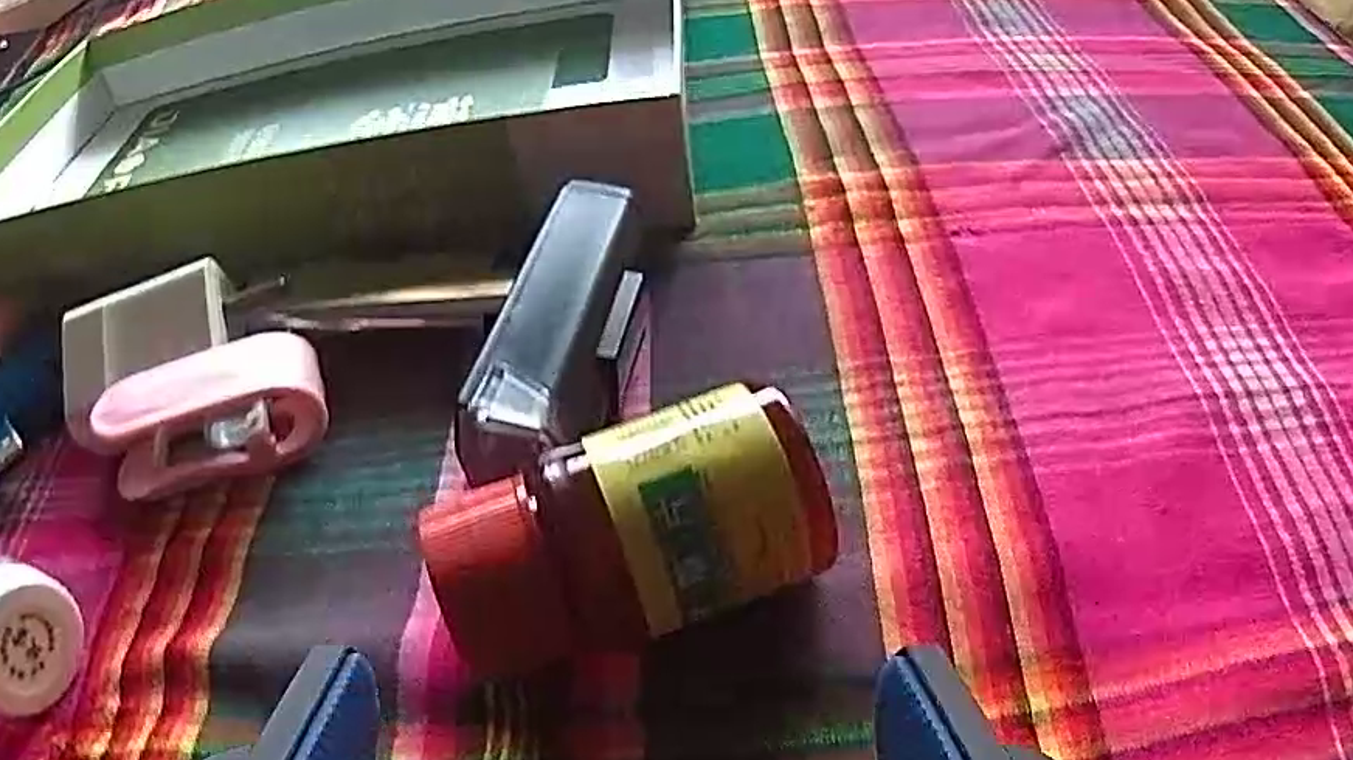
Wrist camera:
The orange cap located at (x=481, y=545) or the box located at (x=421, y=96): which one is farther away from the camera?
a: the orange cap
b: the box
b: the box

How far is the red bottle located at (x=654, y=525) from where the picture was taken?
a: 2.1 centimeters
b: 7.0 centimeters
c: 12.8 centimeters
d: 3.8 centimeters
c: 12.8 centimeters

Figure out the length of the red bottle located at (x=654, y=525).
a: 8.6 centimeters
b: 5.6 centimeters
b: 5.6 centimeters

